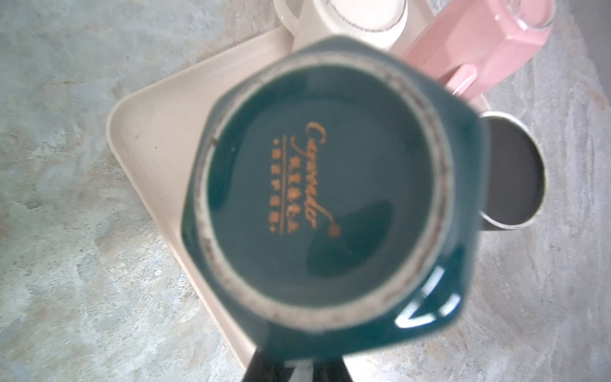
Q1. What distance separates point (193, 314) from the camera? A rough figure will do. Reply in plain English.
A1. 187 mm or so.

Q2. From the camera, how far is point (534, 363)? A rough figure will do. Reply in plain English.
A2. Around 253 mm.

Q3. camera to point (76, 100) distance pls
A rough figure will do. Reply in plain English.
A3. That's 188 mm.

Q4. Judging from the image, how far is point (193, 314) from point (76, 100)? A rough figure will do. Reply in plain English.
A4. About 205 mm, straight-line.

Q5. Say the depth of point (268, 56). A rough figure will do. Reply in plain English.
A5. It's roughly 226 mm from the lens.

Q6. How far does point (73, 315) lie from the point of view of this shot? A rough figure will do. Reply in plain English.
A6. Depth: 170 mm.

Q7. How far back from the lens is point (465, 365)? A rough figure will do. Reply in plain English.
A7. Its depth is about 234 mm.

